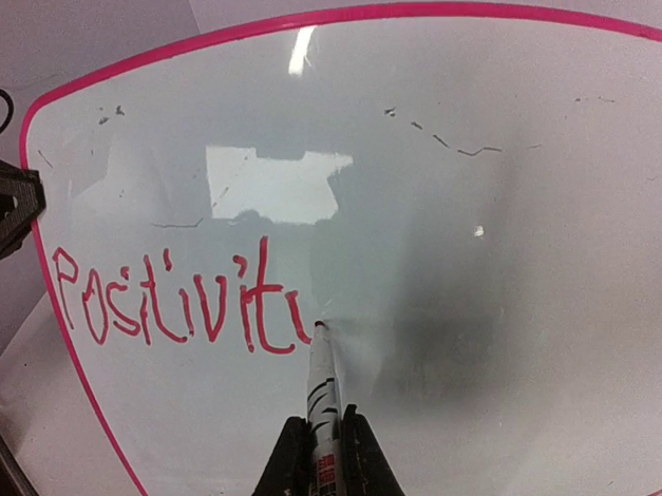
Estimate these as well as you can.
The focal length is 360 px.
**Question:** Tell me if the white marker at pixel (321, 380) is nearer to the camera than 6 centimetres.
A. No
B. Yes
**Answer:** A

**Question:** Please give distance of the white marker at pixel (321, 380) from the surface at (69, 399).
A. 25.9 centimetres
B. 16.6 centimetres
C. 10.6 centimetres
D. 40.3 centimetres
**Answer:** D

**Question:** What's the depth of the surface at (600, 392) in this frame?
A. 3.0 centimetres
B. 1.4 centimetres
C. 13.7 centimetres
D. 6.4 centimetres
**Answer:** C

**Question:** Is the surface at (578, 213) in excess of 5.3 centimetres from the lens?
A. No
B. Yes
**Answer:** B

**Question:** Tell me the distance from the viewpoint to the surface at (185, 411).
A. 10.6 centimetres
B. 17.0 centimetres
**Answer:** B

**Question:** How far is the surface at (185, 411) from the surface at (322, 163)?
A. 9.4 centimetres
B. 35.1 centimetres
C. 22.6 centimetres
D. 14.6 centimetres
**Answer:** D

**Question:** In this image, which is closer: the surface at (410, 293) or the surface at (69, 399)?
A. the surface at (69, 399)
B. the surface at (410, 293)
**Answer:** B

